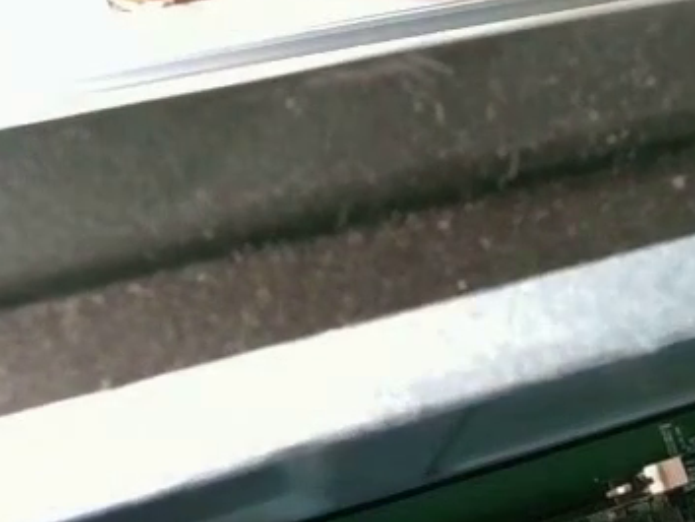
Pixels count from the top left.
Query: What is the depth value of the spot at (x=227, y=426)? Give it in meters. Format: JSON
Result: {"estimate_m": 0.036}
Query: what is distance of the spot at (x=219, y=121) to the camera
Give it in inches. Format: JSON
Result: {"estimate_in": 1.5}
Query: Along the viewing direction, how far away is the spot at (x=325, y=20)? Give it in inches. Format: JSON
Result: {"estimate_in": 9.9}
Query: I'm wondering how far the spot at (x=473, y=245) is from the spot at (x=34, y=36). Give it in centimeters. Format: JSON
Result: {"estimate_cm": 23.7}
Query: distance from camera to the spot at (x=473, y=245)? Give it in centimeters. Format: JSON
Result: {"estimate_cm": 3.9}
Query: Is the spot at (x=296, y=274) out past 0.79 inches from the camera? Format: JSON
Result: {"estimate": true}
